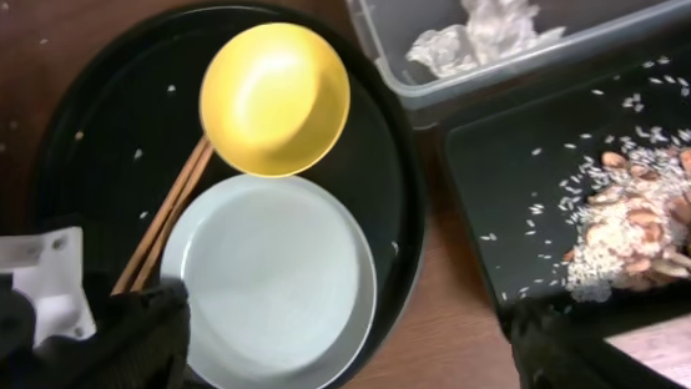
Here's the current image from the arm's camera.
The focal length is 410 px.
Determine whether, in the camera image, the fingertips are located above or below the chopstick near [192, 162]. Below
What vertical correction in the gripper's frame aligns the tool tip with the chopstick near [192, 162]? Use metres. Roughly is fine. Down by 0.08 metres
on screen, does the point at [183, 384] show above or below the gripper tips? Below
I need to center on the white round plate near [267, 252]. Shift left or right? Left
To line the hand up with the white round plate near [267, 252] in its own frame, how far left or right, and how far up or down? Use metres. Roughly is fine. Left by 0.07 metres; down by 0.14 metres
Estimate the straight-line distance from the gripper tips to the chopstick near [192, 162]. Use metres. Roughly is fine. 0.32 metres
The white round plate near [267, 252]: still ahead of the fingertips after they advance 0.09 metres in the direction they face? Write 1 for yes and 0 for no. 1
